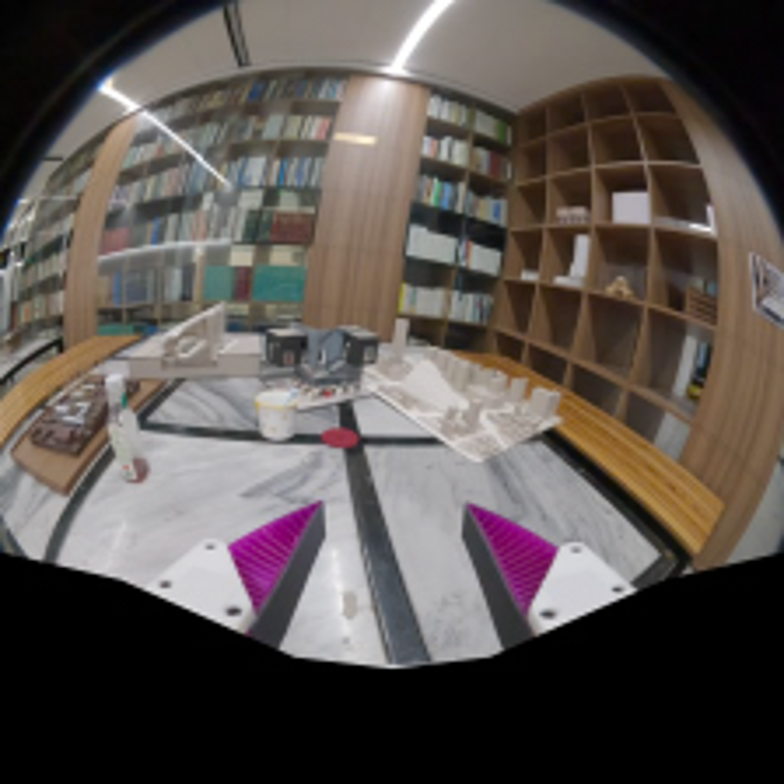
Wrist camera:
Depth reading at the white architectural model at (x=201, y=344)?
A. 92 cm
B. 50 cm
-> A. 92 cm
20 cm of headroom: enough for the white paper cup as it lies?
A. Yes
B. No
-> A. Yes
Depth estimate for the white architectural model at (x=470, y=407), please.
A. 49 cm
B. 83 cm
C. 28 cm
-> B. 83 cm
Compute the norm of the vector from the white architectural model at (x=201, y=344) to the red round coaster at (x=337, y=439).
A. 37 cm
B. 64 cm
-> B. 64 cm
